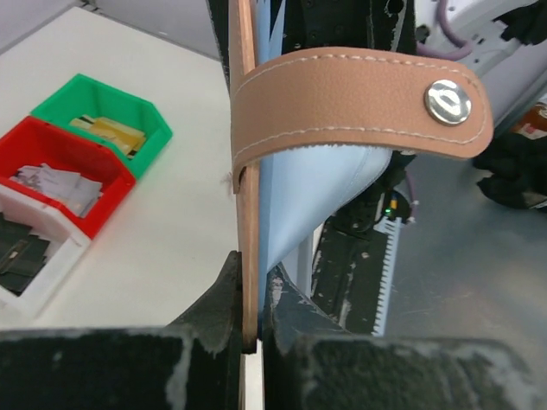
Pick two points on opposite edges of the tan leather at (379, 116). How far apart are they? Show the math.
Real size ~ 5.3 cm
Edges: (232, 119), (491, 115)
Size in the image = sqrt((491 - 232)**2 + (119 - 115)**2) = 259 px
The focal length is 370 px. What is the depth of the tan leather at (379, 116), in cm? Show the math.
Distance from the camera = focal length * real size / size in the image = 370 * 5.3 / 259 = 7.6 cm
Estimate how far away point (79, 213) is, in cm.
54.3
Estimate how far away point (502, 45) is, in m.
0.444
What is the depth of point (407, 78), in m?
0.072
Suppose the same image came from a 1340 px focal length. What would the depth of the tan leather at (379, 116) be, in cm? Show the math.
Distance from the camera = focal length * real size / size in the image = 1340 * 5.3 / 259 = 27.4 cm
